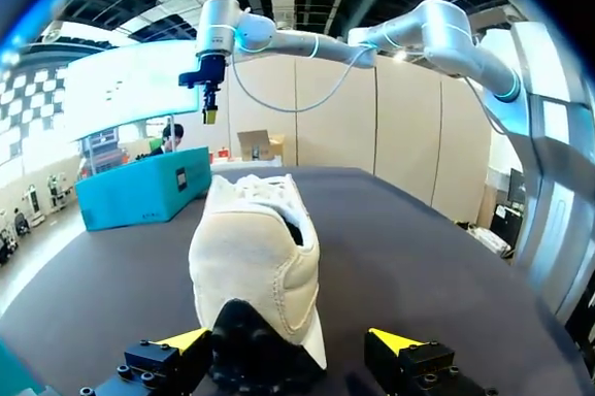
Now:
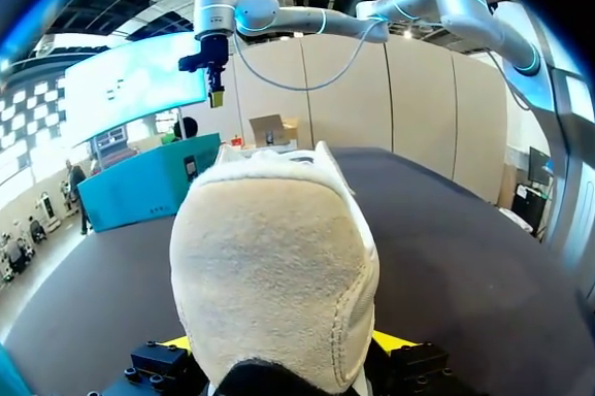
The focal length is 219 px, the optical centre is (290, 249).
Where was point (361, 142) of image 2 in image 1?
[344, 162]
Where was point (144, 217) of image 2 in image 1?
[136, 221]
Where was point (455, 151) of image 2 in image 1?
[436, 172]
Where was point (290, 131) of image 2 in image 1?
[275, 147]
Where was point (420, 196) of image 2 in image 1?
[389, 216]
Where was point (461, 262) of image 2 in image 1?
[417, 273]
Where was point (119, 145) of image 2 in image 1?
[109, 146]
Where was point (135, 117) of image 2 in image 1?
[129, 120]
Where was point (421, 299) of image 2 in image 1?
[375, 301]
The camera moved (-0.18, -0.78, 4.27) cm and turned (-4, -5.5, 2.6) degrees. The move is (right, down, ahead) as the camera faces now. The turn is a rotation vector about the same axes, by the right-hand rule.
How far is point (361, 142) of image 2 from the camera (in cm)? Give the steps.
Same point in image 1: (344, 162)
Lens distortion: too large to triangulate
Depth by eye ~ 191.4 cm
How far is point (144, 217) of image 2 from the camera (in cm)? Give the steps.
Same point in image 1: (136, 221)
Lens distortion: too large to triangulate
Depth by eye ~ 38.4 cm
